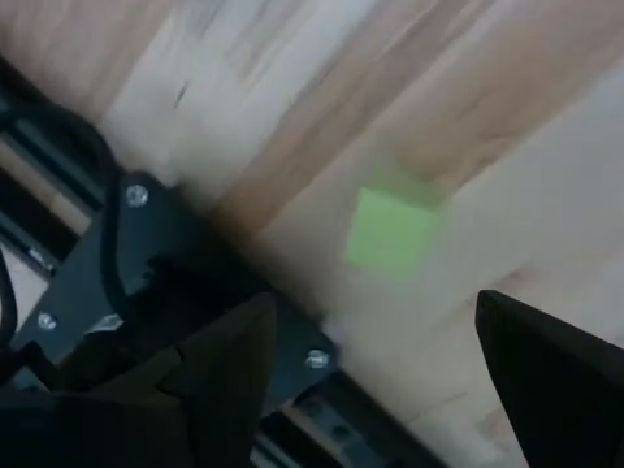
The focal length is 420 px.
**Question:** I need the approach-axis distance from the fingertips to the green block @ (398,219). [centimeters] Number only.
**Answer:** 5.1

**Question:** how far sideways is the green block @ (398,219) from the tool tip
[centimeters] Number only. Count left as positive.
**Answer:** -1.2

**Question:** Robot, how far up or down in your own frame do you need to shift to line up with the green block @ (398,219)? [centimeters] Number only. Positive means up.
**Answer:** 0.9

